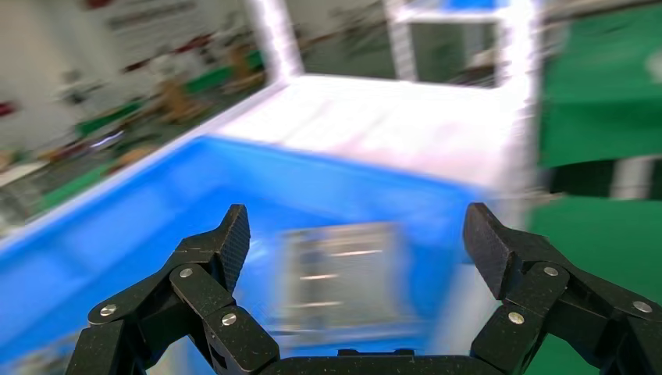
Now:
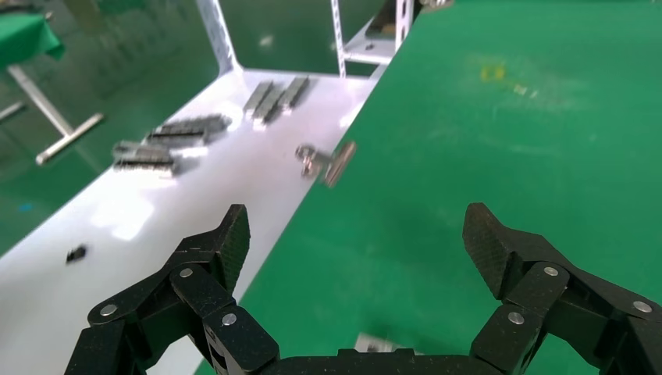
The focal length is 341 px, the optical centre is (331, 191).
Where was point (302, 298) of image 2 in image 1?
out of view
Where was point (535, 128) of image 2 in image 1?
out of view
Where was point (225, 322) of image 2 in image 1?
on the gripper
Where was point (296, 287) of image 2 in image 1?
out of view
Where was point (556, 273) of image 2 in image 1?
on the gripper
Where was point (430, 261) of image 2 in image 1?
out of view
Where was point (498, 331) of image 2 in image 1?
on the gripper
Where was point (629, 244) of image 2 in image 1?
out of view
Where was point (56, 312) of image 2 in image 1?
out of view
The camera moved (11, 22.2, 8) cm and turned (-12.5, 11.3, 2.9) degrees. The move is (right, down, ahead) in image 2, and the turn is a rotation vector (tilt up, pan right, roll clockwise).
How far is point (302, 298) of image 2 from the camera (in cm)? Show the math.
In image 1: out of view, so can't triangulate
Estimated depth ≈ 30.1 cm
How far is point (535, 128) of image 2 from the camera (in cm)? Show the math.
In image 1: out of view, so can't triangulate
Estimated depth ≈ 40.7 cm
